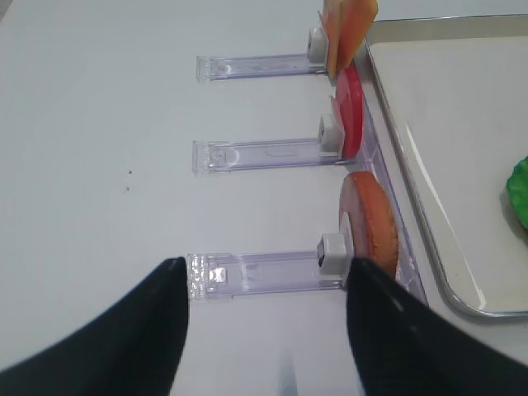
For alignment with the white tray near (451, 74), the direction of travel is right.
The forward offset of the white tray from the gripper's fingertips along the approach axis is 14.9 inches.
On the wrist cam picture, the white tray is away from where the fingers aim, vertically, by 0.5 inches up.
